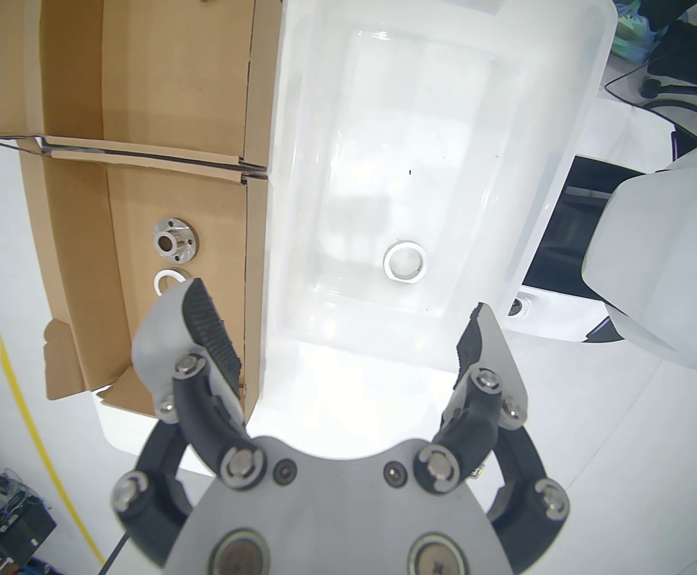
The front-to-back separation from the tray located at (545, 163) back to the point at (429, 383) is 10.5cm.
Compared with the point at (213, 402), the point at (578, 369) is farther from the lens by 104.1cm.
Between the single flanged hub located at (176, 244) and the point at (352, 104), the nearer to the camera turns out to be the point at (352, 104).
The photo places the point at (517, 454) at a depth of 7.0cm.
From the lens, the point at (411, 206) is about 28.0cm away.
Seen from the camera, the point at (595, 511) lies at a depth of 152.0cm.
